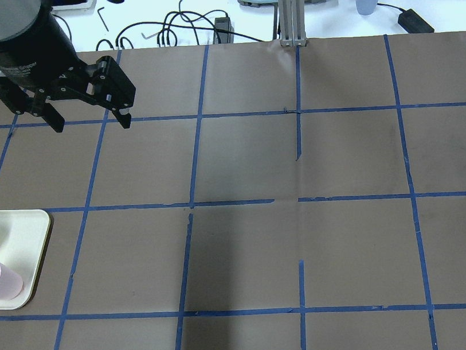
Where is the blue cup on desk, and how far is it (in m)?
(365, 7), 1.187 m
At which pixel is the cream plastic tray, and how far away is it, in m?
(20, 236), 0.878 m
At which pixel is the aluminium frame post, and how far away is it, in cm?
(292, 25), 100.2 cm
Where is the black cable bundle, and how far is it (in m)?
(175, 19), 1.231 m
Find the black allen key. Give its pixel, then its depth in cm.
(98, 11), 128.8 cm
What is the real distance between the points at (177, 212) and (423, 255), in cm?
53.6
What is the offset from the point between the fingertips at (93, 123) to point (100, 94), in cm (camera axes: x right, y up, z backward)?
3.9, 2.0, 6.2
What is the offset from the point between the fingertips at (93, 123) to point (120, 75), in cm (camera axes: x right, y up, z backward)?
6.6, 4.0, 7.1
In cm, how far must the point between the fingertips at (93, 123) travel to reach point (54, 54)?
14.0
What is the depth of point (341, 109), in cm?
98.0
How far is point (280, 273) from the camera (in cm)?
81.6
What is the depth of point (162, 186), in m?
0.92
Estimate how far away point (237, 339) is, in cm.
76.9
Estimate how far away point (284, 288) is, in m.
0.80
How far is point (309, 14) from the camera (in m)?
1.23
